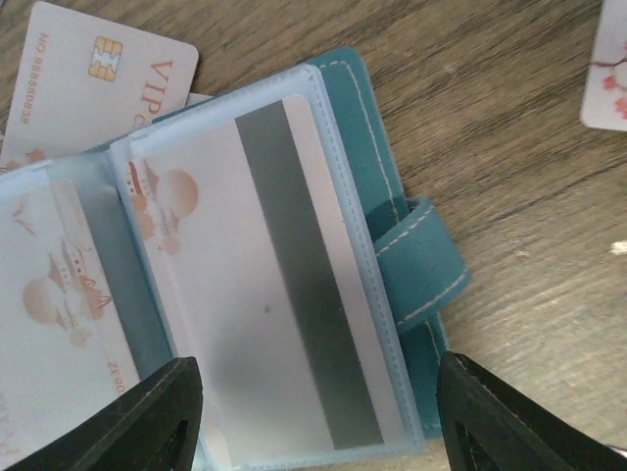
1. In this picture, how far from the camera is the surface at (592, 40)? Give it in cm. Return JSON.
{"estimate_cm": 9.2}
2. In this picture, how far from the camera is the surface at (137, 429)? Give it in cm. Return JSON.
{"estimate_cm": 6.5}
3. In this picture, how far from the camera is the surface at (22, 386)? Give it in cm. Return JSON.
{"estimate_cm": 10.6}
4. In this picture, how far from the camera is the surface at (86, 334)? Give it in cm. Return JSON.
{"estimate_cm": 10.1}
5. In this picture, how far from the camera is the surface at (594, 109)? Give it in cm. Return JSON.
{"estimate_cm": 9.3}
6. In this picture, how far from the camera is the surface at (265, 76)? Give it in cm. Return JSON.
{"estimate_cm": 10.5}
